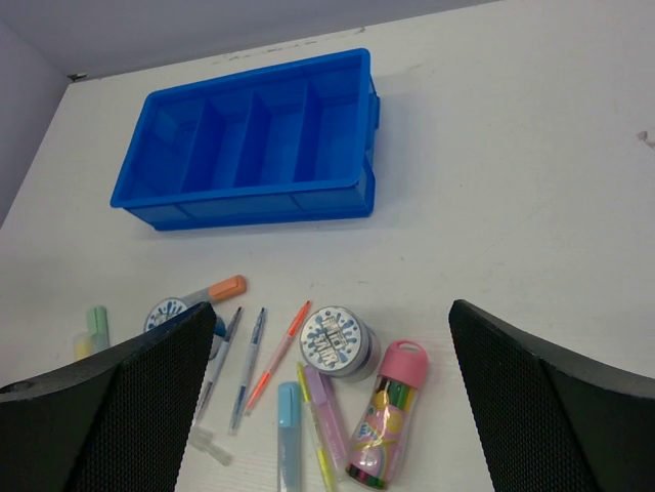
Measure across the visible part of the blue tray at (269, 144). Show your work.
Real size ~ 20.6 cm
Edges: (239, 72), (249, 223)
Size in the image = sqrt((249 - 239)**2 + (223 - 72)**2) = 151 px
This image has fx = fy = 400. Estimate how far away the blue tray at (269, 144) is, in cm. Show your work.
Depth = focal length * real size / size in the image = 400 * 20.6 / 151 = 54.6 cm
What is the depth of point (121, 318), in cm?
55.7
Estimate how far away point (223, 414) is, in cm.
45.5
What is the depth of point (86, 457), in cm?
7.2
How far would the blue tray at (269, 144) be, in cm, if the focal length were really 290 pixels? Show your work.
Depth = focal length * real size / size in the image = 290 * 20.6 / 151 = 39.6 cm
